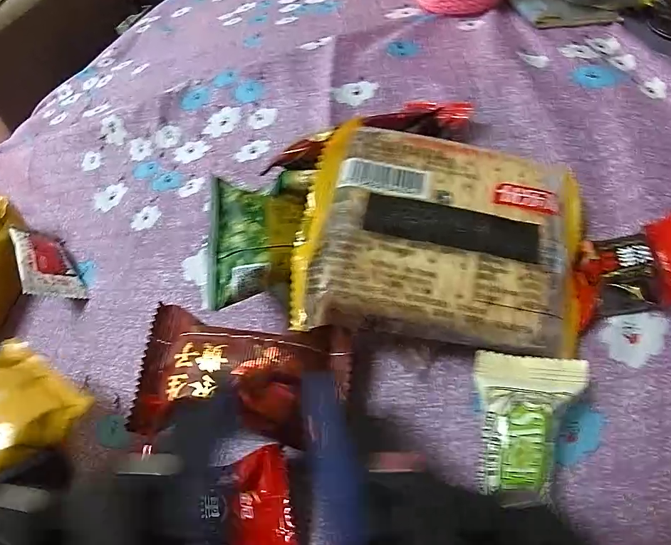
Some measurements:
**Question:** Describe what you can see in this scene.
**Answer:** Several wrapped snacks and sweets are scattered on a flowery purple cloth. The biggest is a clear package with yellow edges and a barcode, and around it are smaller red, green, brown and yellow wrappers. Dark, blurry shapes at the bottom edge look like part of a gripper.

**Question:** Is the point at <391, 61> nearer to the point the photo was taken from than the red candy seen at <259, 504>? Reply YES or NO.
**Answer:** NO

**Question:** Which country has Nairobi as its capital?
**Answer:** Kenya

**Question:** Camera distance of the point at <619, 184> (centimeters)? Just the number.
**Answer:** 16.3

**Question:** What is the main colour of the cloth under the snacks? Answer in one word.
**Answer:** Purple

**Question:** what is distance of the point at <58, 8> to the camera
I need it in centimeters. Just the number.
**Answer:** 104.7

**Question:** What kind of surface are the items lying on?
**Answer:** They are lying on a cloth with a pattern of small flowers.

**Question:** distance from camera to the point at <276, 501> (centimeters)? Just the number.
**Answer:** 12.2

